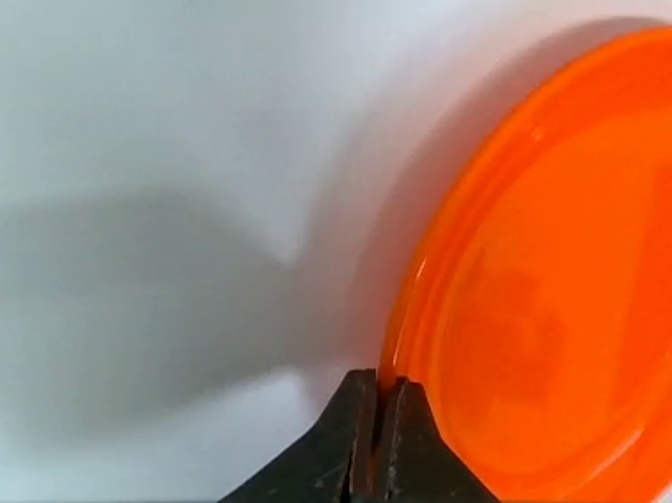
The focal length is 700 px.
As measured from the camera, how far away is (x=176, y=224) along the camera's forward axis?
0.423 ft

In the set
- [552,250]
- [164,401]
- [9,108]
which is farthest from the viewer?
[552,250]

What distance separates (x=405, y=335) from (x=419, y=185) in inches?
1.29

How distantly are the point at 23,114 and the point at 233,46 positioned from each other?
0.04 m

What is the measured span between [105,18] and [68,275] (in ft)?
0.14

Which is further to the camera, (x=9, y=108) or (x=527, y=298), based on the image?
(x=527, y=298)

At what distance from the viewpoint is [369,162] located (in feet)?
0.47

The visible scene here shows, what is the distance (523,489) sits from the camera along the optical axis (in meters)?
0.20

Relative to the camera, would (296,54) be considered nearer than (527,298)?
Yes

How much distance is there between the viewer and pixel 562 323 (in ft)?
0.60

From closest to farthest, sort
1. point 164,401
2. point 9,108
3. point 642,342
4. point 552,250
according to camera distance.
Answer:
point 9,108, point 164,401, point 552,250, point 642,342

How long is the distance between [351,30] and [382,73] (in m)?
0.01

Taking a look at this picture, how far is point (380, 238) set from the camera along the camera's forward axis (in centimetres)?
14.9

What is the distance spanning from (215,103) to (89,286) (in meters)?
0.04

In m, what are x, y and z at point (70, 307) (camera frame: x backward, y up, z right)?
(-0.125, -0.010, -0.045)

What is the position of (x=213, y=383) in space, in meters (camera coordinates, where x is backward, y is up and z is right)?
(-0.142, -0.027, -0.024)

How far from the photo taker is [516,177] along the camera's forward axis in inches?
6.29

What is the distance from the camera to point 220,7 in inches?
4.77

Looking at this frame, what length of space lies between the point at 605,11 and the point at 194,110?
97mm

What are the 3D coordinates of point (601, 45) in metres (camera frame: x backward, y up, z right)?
(-0.159, 0.048, 0.061)

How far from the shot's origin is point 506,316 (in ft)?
0.57

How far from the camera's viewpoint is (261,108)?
0.13 metres

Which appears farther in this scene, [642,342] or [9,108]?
[642,342]
